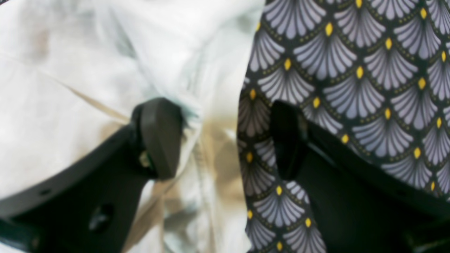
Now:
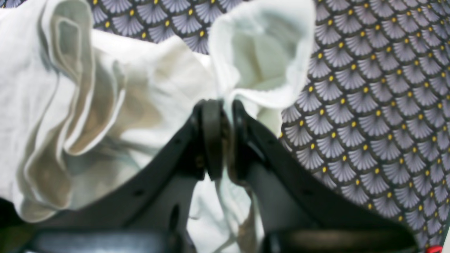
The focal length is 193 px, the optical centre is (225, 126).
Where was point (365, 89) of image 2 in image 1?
out of view
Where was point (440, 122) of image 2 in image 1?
out of view
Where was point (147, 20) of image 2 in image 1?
out of view
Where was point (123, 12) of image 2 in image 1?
out of view
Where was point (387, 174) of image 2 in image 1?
[336, 104]
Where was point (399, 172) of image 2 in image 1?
[361, 95]
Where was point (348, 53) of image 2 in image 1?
out of view
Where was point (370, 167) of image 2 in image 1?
[301, 99]
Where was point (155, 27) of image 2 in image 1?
out of view
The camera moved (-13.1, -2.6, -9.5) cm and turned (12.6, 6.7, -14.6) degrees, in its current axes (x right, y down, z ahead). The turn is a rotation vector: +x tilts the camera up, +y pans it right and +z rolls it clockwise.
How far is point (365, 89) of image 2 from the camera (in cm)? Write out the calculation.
In image 1: out of view, so can't triangulate
Estimated depth ≈ 21.7 cm
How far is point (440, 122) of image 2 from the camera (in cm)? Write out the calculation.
In image 1: out of view, so can't triangulate
Estimated depth ≈ 22.1 cm
